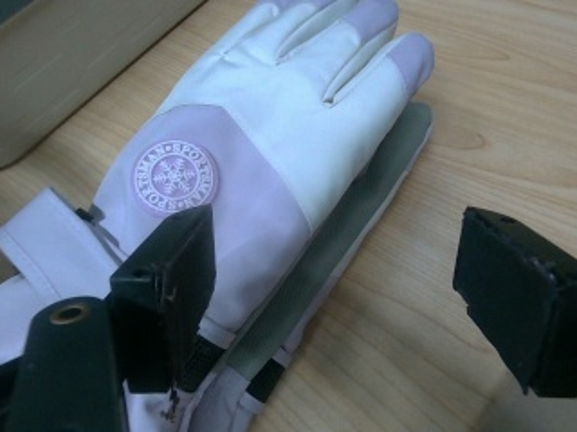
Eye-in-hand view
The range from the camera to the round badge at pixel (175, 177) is 5.4 inches.
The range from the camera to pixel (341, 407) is 6.2 inches.
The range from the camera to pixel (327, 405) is 6.2 inches.
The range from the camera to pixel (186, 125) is 5.4 inches.
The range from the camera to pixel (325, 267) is 6.9 inches.
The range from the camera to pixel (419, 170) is 8.0 inches.
